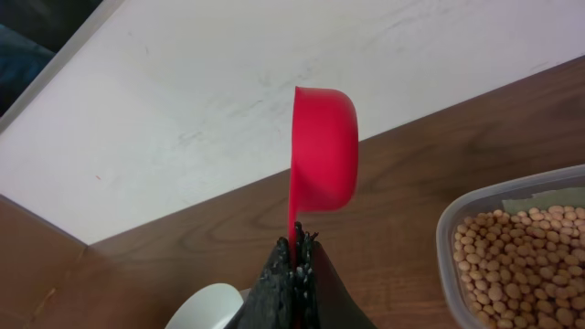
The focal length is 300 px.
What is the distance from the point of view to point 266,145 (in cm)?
51.9

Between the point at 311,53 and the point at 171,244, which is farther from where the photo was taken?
the point at 171,244

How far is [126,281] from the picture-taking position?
1.992ft

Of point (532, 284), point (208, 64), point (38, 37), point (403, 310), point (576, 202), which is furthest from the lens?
point (38, 37)

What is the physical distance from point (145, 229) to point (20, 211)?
389 mm

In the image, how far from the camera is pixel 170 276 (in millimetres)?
528

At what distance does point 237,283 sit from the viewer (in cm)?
41.7

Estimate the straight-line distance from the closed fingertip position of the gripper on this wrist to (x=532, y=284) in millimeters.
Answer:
178

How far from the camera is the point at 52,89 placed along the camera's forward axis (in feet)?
1.699

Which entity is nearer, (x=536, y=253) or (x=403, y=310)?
(x=536, y=253)

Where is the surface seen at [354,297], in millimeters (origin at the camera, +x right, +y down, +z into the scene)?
(67, 139, 304)

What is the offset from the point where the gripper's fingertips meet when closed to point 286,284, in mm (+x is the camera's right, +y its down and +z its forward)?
(0, -6, -24)

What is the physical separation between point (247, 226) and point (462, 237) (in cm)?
34.7

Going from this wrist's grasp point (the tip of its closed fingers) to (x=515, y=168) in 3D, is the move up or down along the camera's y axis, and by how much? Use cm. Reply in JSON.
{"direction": "up", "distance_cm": 2.9}

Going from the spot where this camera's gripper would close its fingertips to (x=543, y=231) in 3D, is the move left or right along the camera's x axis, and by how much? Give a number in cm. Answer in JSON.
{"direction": "right", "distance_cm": 17.4}

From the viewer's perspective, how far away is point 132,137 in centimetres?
56.1

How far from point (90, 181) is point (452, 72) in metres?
0.754

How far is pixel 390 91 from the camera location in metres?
0.420

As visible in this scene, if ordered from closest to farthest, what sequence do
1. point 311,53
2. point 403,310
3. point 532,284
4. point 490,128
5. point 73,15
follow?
point 532,284 → point 403,310 → point 490,128 → point 311,53 → point 73,15

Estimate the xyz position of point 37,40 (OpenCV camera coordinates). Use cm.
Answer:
(-49.1, -23.8, 57.1)

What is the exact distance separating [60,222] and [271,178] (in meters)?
0.699

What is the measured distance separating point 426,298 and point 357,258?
3.32 inches

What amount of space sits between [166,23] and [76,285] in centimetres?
72.3

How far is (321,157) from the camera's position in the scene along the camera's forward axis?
4.02 inches

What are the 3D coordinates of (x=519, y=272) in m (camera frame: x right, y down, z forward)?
(0.146, 0.070, 0.186)

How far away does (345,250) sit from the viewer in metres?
0.350

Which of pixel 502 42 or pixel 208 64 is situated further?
pixel 208 64
